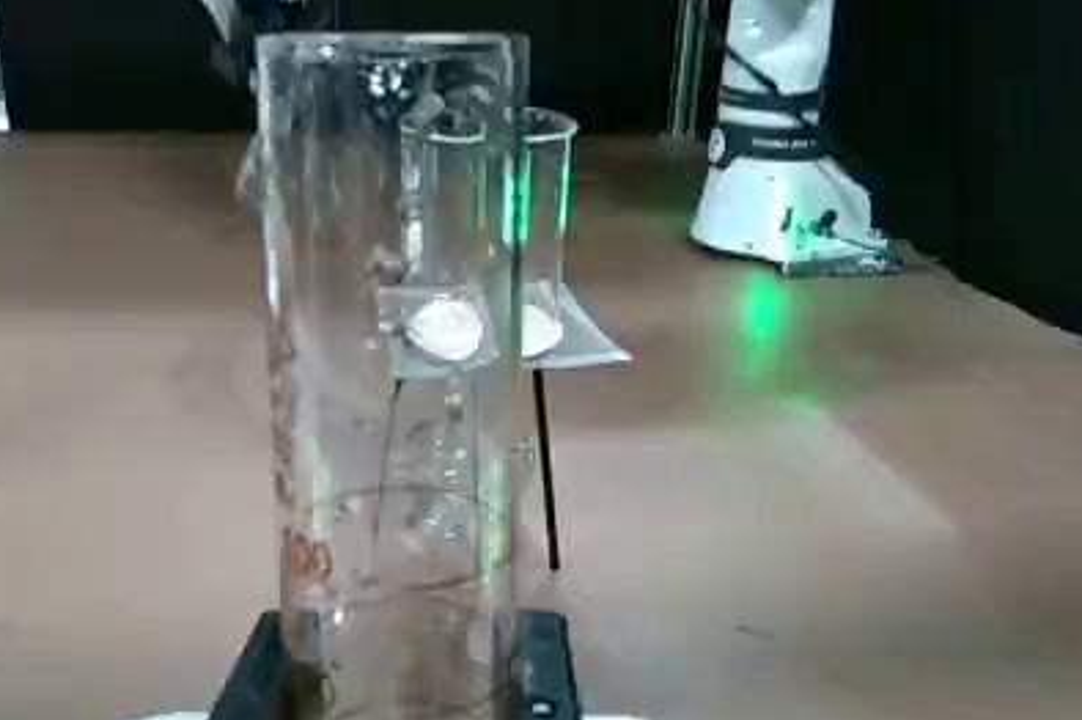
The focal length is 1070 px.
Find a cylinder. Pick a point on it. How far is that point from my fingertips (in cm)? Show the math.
Where the fingertips would meet: pixel (415, 666), depth ≈ 15.6 cm
Cylinder: pixel (391, 133), depth ≈ 11.2 cm
Forward = object depth - fingertip depth = 11.2 - 15.6 = -4.4 cm
Right of the fingertips ≈ 0.0 cm
Down from the fingertips ≈ -7.0 cm
Straight-line distance = √(forward² + right² + down²) = √((-4.4)² + 0.0² + (-7.0)²) = 8.3 cm
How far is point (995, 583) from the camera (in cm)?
61.4
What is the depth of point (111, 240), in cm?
116.3
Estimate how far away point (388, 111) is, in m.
0.111
